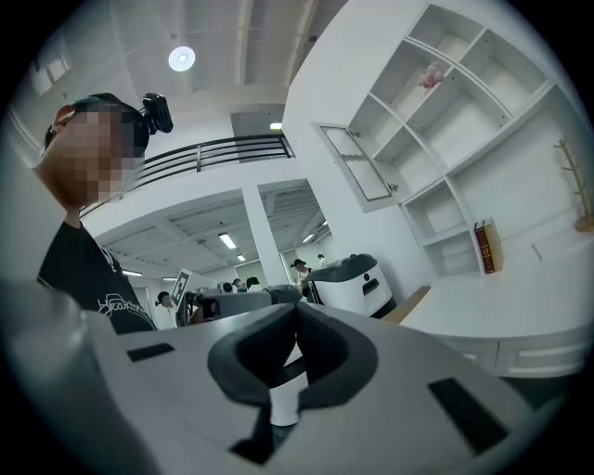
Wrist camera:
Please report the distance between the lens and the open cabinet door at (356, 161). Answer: 67.3 centimeters.
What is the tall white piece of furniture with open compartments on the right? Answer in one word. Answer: Shelf
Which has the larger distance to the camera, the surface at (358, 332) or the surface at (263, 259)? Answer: The surface at (263, 259).
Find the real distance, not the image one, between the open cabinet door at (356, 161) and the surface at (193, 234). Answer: 360.6 centimeters.
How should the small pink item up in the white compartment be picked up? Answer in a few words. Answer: Gently, with a light grip
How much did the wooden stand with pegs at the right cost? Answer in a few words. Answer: Can't tell from the photo
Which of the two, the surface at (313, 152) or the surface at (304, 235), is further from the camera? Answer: The surface at (304, 235).
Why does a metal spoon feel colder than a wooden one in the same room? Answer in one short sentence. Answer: Metal conducts heat away from your hand faster than wood does.
